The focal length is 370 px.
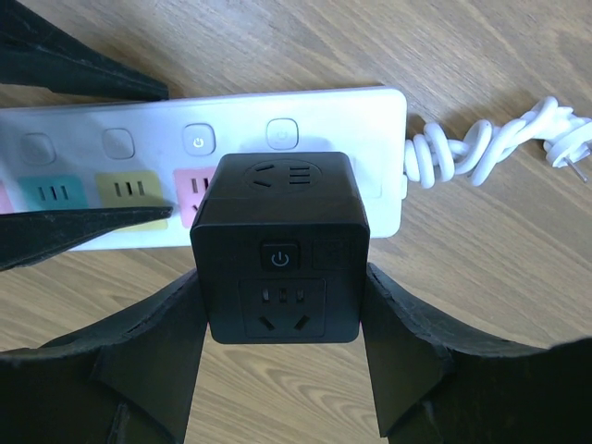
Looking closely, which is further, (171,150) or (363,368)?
(363,368)

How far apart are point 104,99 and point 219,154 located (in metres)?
0.076

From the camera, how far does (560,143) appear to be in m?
0.185

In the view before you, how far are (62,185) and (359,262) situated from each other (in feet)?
0.533

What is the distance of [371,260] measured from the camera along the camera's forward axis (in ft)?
0.793

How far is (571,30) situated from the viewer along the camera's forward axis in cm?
18.8

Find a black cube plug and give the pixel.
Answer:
(278, 244)

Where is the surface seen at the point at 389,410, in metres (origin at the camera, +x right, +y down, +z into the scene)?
(0.025, 0.051, 0.099)

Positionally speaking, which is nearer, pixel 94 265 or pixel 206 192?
pixel 206 192

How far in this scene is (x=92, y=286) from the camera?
250mm

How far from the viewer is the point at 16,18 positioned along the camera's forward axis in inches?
5.10

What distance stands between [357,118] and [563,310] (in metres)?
0.211

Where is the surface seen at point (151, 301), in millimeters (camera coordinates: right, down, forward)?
(-42, 22, 104)

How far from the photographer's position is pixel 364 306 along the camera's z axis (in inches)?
5.21

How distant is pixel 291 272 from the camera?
0.126 m

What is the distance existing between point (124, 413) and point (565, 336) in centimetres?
30.4

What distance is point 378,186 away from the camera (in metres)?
0.190

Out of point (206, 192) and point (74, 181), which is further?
point (74, 181)
